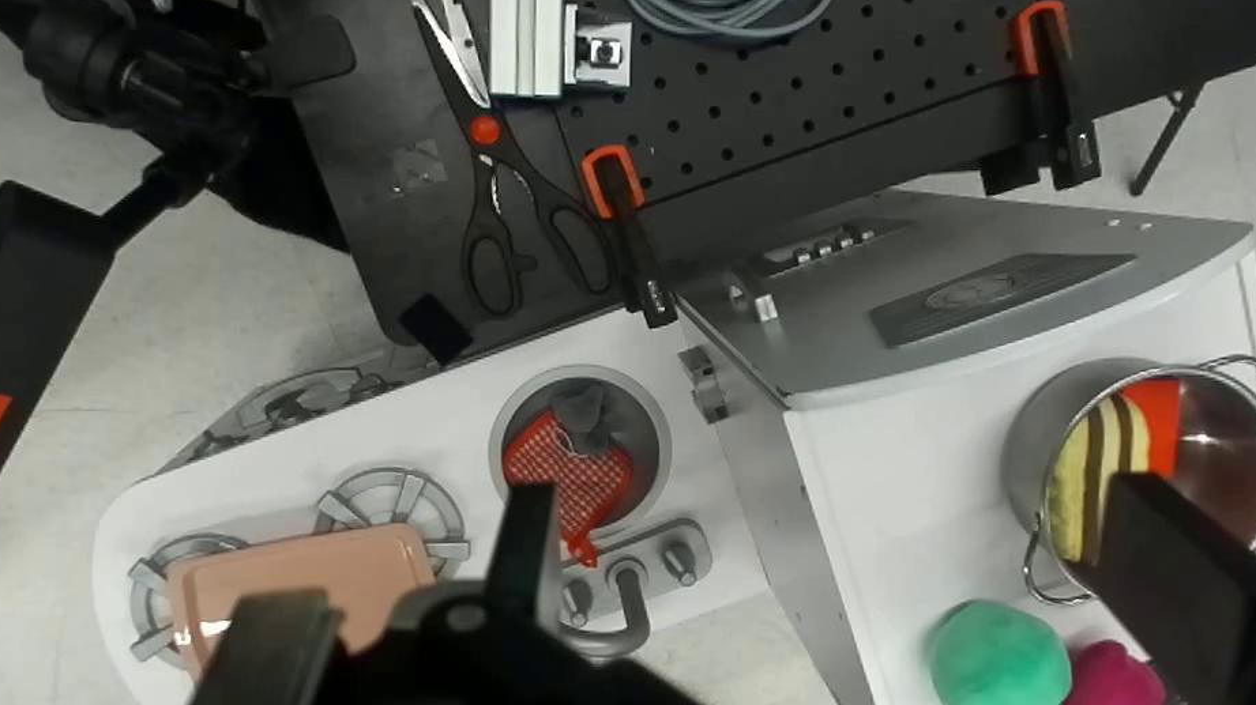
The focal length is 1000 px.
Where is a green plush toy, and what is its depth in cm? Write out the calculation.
Pixel: (997, 653)
Edge pixels: (929, 664), (1070, 664)
Span in pixels = 1070 − 929 = 141 px
Physical span ≈ 6.9 cm
Depth = focal length × physical span ÷ span in pixels = 1000 × 6.9 ÷ 141 = 48.9 cm
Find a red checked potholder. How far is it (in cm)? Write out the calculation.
Pixel: (591, 481)
Edge pixels: (504, 454), (611, 510)
Span in pixels = √((611 − 504)² + (510 − 454)²) = 121 px
Physical span ≈ 11.3 cm
Depth = focal length × physical span ÷ span in pixels = 1000 × 11.3 ÷ 121 = 93.4 cm
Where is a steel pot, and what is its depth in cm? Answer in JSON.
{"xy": [1233, 447], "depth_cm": 51.0}
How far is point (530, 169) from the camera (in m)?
0.595
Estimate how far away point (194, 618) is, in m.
0.873
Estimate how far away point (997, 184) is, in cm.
69.1
